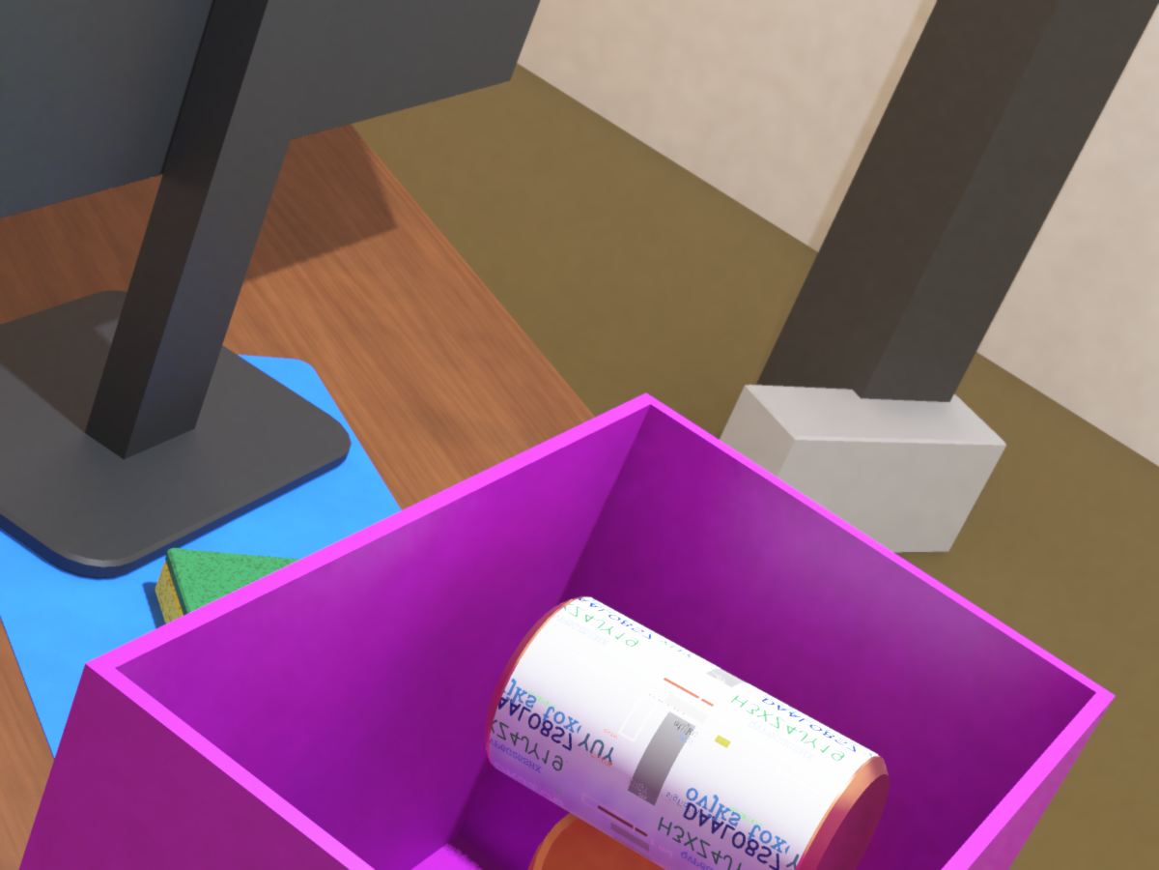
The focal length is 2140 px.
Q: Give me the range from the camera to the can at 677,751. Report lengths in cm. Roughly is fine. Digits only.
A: 68
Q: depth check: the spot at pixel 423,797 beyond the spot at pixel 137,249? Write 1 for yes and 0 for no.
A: 0
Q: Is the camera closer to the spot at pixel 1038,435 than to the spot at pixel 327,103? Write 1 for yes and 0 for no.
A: 0
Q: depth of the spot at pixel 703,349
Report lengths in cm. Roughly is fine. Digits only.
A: 364
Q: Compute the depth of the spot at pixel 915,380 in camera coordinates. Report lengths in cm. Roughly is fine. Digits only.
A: 321
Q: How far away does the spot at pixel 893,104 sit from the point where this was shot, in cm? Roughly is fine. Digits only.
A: 313
